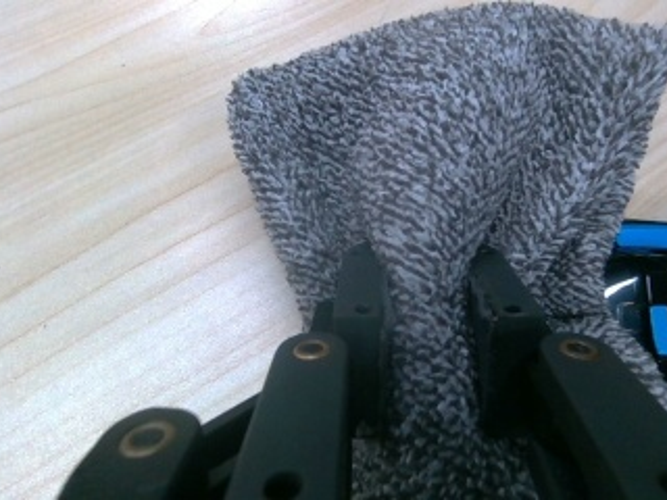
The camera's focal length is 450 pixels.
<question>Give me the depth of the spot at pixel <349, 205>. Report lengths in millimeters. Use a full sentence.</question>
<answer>In camera coordinates, the spot at pixel <349, 205> has a depth of 95 mm.</answer>
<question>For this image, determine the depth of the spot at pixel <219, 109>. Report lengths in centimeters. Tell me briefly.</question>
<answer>The spot at pixel <219, 109> sits 15.0 cm from the camera.</answer>
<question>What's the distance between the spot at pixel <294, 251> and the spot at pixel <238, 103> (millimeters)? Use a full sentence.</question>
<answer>The distance of the spot at pixel <294, 251> from the spot at pixel <238, 103> is about 34 mm.</answer>
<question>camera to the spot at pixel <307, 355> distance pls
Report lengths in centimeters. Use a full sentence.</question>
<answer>The camera sees the spot at pixel <307, 355> at a depth of 6.7 cm.</answer>
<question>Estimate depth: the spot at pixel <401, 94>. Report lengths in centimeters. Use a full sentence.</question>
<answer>Seen from the camera, the spot at pixel <401, 94> lies at a depth of 8.8 cm.</answer>
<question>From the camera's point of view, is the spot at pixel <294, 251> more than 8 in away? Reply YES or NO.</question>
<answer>NO</answer>
